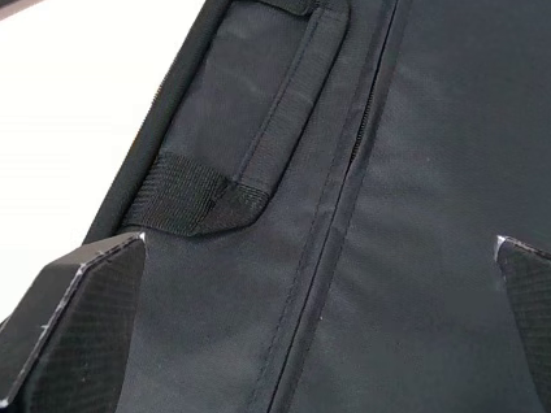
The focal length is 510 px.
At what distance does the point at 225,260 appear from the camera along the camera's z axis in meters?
0.202

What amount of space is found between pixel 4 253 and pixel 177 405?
96 mm

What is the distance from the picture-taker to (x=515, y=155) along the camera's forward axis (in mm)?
218

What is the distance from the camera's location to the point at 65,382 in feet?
0.217

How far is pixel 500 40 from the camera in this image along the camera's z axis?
0.245 m

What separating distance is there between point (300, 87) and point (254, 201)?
0.200ft

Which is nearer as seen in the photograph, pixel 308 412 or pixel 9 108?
pixel 308 412

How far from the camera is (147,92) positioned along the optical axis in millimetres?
244

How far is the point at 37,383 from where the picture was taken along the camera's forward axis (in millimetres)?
60

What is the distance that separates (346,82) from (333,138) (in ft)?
0.102

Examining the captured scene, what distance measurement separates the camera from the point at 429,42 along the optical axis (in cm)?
24.4

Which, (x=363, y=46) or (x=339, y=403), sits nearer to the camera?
(x=339, y=403)

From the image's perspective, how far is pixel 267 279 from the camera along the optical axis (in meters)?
0.198

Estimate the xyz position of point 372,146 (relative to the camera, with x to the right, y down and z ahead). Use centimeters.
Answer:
(4.2, -2.6, 22.2)

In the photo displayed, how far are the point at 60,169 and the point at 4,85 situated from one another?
6.1cm

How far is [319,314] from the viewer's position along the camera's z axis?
0.190 meters

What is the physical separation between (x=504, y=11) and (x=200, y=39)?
154 mm

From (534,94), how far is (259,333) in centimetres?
16.5

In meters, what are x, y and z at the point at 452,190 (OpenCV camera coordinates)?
(0.074, -0.007, 0.212)

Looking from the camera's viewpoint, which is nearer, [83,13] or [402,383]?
[402,383]

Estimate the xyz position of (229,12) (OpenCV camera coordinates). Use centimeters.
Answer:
(-2.4, -9.9, 26.0)
